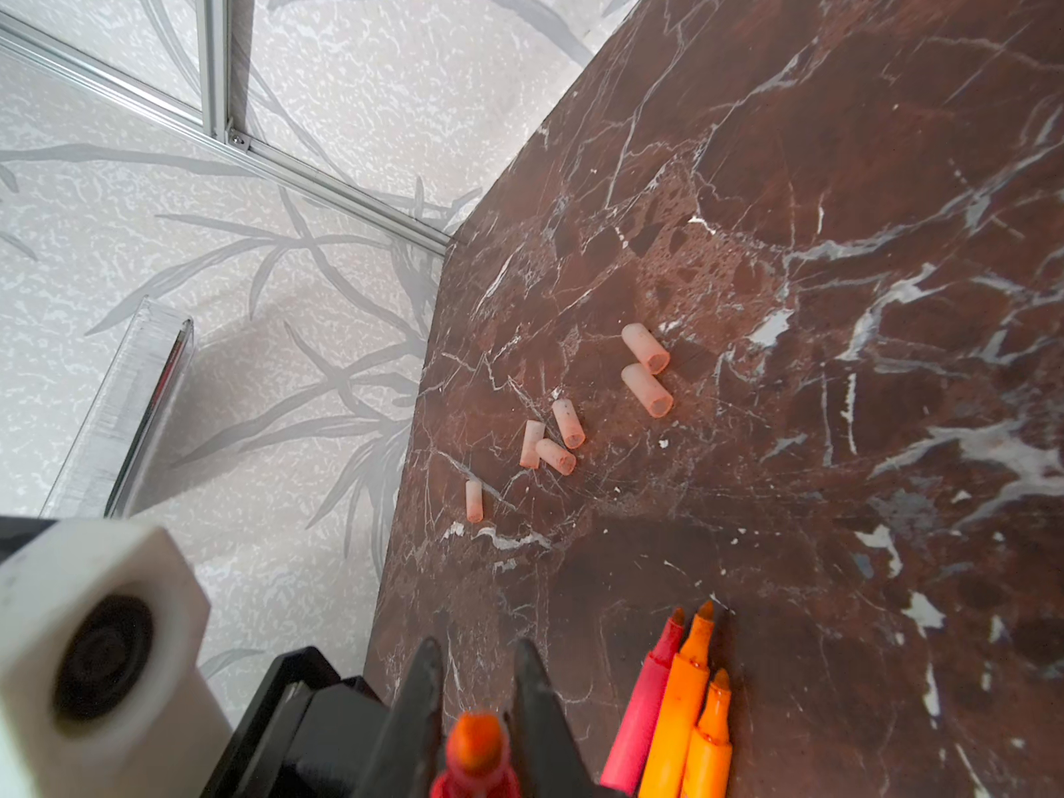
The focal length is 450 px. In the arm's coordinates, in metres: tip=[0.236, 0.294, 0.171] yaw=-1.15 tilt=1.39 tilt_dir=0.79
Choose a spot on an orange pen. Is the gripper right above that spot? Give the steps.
Orange pen: pixel (688, 674)
Going straight down, the gripper lands at: (465, 659)
Gap right in the picture ≈ -0.064 m, ignoring height (the point only appears right of the landing spot because of the viewpoint)
Gap up in the picture ≈ 0.019 m, ignoring height (the point only appears below the landing spot because of the viewpoint)
Picture right, in the arm's axes = (cos(yaw), sin(yaw)) = (cos(-1.15), sin(-1.15)) = (0.408, -0.913)
Picture up, in the arm's axes = (-sin(yaw), cos(yaw)) = (0.913, 0.408)
Move = gap right × picture right + gap up × picture up = -0.064 × (0.408, -0.913) + 0.019 × (0.913, 0.408) = (-0.009, 0.066) m
Target = tip + move = (0.236, 0.294) + (-0.009, 0.066) = (0.227, 0.360) m
Length of the move = √((-0.009)² + 0.066²) = 0.067 m
Lined up (within 0.02 m)? 0.067 ≥ 0.02, so no
